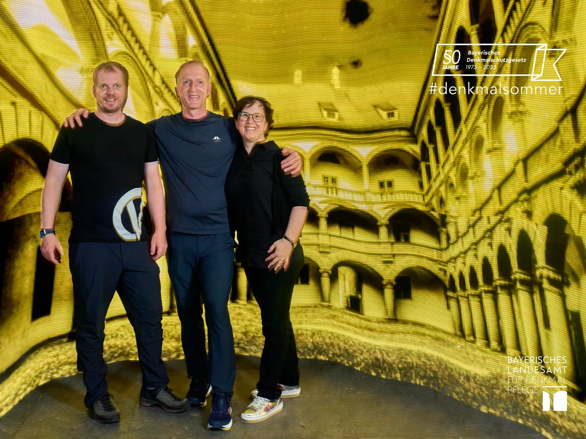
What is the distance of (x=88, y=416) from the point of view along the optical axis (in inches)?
95.0

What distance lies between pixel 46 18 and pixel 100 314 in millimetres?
1843

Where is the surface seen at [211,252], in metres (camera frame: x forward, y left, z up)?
(2.31, 0.38, -0.15)

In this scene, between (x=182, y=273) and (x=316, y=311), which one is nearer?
(x=182, y=273)

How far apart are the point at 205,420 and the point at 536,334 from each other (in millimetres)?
1762

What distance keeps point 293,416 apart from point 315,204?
139cm

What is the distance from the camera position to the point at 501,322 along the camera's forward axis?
109 inches

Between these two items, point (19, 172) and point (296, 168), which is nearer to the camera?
point (296, 168)

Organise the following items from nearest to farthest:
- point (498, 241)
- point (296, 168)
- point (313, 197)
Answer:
point (296, 168), point (498, 241), point (313, 197)

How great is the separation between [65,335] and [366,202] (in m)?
2.12

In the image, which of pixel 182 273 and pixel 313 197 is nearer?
pixel 182 273

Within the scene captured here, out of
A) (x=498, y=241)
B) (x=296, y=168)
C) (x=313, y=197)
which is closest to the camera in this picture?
(x=296, y=168)

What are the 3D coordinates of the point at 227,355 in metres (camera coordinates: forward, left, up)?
(2.32, 0.31, -0.64)

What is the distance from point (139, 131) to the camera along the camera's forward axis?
2.35 m

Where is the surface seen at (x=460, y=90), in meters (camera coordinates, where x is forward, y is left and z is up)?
(2.84, -0.96, 0.74)

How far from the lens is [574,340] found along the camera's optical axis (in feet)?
8.13

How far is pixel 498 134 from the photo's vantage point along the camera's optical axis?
8.89 ft

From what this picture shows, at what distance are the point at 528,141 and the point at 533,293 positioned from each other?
2.62 ft

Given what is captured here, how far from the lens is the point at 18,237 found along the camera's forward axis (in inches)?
123

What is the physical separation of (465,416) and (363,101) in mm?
1909

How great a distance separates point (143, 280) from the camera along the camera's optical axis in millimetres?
2400

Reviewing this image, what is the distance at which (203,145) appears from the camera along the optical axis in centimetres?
235

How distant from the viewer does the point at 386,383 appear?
2.94 metres
